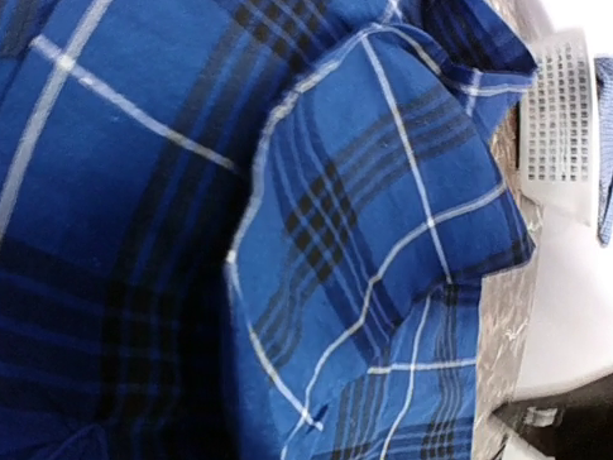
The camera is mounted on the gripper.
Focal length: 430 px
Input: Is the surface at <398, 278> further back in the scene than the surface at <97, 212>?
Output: yes
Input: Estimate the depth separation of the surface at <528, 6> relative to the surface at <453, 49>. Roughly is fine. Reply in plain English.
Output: The depth offset of the surface at <528, 6> relative to the surface at <453, 49> is 36 centimetres.
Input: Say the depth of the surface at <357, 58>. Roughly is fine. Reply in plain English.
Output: Relative to the camera, the surface at <357, 58> sits at a depth of 16 centimetres.
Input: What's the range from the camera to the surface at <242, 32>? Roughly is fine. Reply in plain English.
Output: Relative to the camera, the surface at <242, 32> sits at a depth of 13 centimetres.
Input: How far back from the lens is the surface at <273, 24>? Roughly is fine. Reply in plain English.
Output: The surface at <273, 24> sits 14 centimetres from the camera.
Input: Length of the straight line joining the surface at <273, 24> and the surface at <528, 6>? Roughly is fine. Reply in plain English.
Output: Measured in 3D, the distance from the surface at <273, 24> to the surface at <528, 6> is 67 centimetres.
